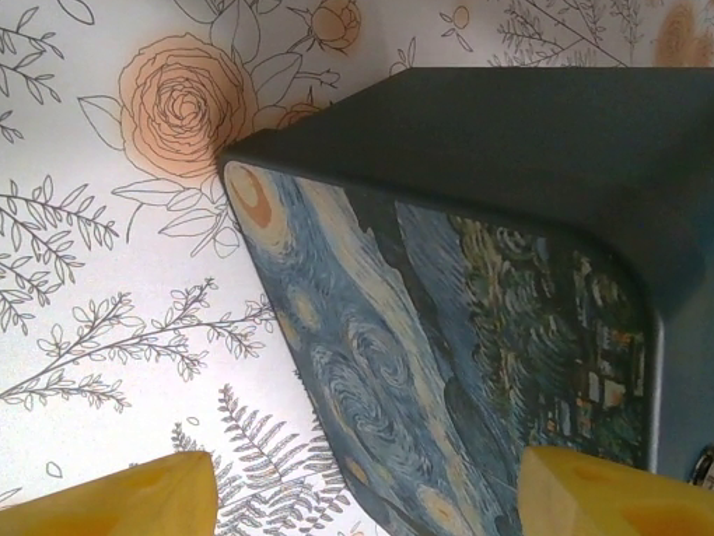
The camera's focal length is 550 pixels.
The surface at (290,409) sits 21.0 centimeters from the camera.
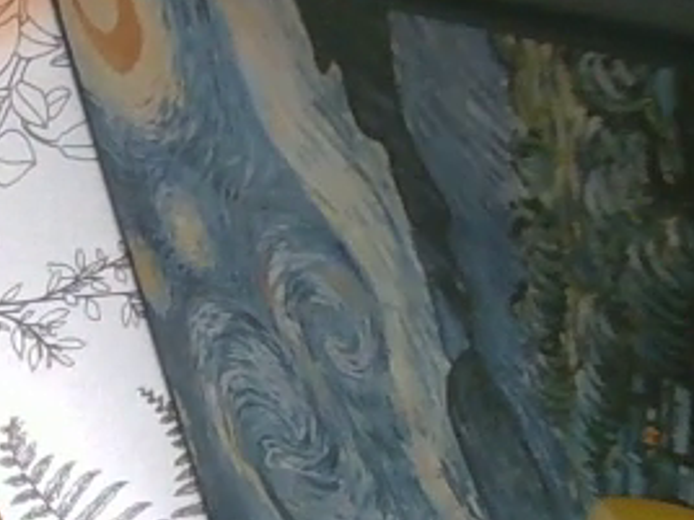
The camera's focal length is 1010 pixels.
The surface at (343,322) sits 14.1 centimeters from the camera.
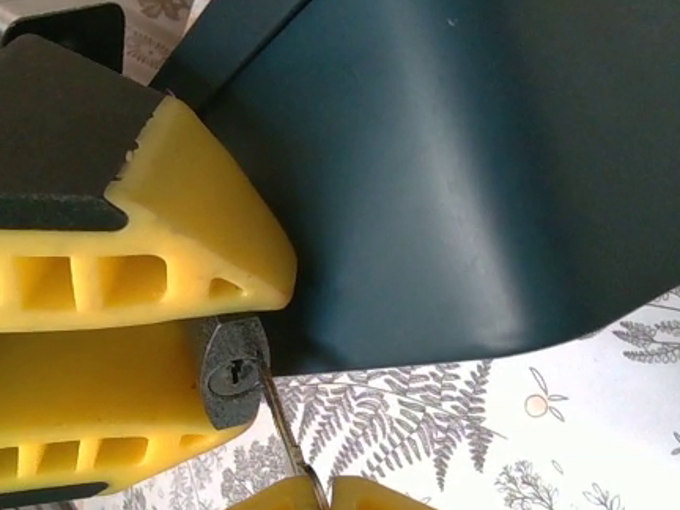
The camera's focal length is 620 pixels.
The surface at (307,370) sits 12.3 centimeters from the camera.
